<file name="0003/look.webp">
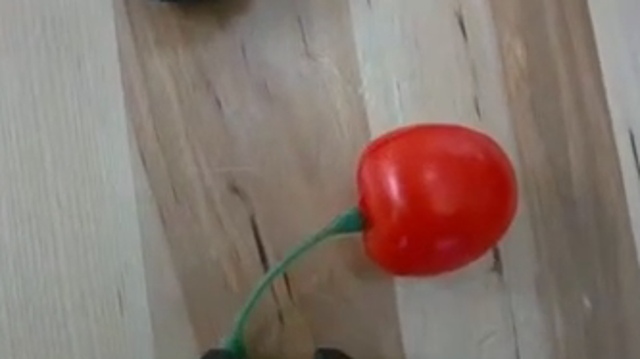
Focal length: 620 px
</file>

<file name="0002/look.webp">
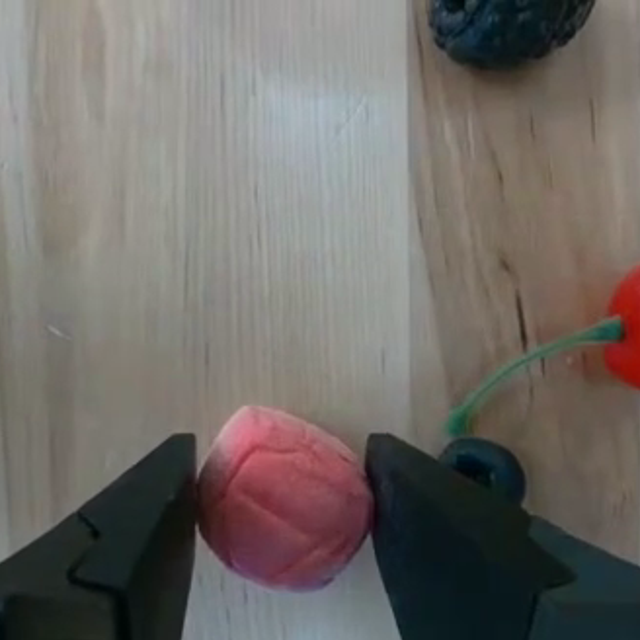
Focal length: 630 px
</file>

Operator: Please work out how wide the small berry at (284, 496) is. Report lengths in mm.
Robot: 27 millimetres
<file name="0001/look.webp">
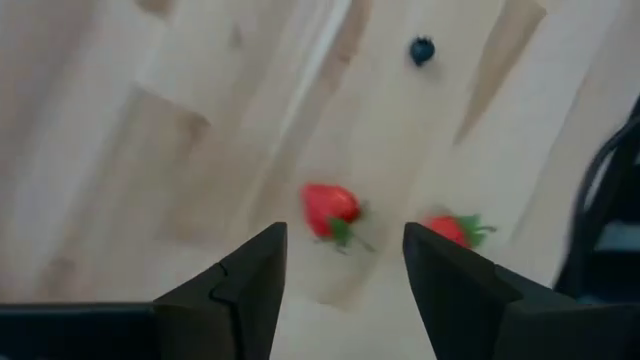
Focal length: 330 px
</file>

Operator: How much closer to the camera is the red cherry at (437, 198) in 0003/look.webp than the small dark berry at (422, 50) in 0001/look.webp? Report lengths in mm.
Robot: 119 millimetres
